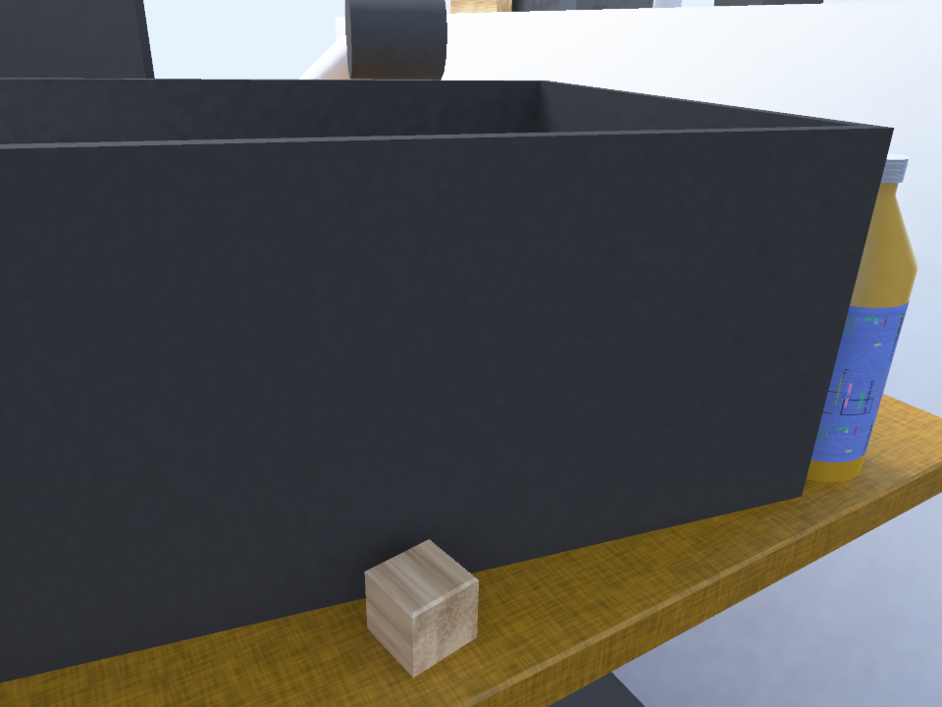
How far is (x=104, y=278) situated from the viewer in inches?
10.11

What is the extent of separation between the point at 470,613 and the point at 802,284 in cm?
23.8

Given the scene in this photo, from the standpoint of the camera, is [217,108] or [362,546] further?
[217,108]

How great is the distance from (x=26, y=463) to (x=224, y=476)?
73 millimetres

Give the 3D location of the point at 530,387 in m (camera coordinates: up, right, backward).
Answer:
(-0.016, 0.028, -0.340)

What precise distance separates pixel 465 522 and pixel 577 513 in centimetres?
6.5

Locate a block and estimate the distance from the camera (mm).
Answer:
(421, 606), 301 mm

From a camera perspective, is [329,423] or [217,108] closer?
[329,423]

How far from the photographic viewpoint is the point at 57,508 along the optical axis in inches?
11.17

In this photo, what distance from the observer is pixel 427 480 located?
34.1 centimetres

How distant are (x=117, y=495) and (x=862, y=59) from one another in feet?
2.66

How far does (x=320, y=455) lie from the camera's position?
1.035 feet

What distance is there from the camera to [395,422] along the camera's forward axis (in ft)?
1.06

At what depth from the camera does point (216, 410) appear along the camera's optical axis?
291mm

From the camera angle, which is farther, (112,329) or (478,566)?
(478,566)

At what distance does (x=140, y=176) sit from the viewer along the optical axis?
24.8 centimetres

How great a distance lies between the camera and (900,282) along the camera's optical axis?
1.336 ft

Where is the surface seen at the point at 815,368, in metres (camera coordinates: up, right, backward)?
(-0.009, 0.195, -0.404)
